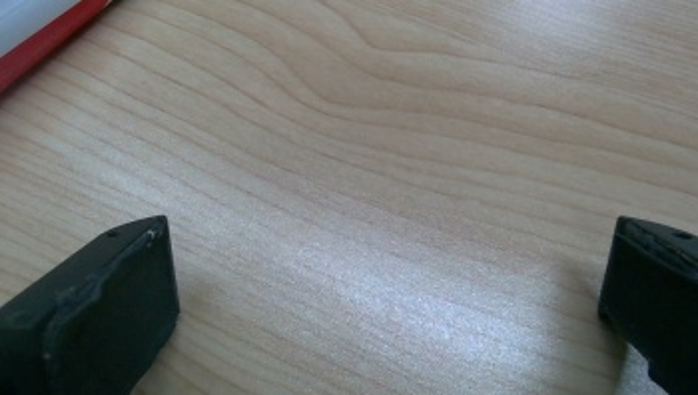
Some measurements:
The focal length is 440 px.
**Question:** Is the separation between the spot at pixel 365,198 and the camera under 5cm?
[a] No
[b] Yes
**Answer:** a

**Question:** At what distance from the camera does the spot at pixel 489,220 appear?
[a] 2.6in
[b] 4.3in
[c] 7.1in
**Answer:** b

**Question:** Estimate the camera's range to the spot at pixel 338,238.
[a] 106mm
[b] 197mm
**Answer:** a

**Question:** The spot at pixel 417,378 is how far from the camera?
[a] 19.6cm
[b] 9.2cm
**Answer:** b

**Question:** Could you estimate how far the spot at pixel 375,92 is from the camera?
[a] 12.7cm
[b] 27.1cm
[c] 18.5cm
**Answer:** a

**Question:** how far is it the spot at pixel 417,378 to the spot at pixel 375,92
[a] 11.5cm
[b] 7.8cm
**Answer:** b

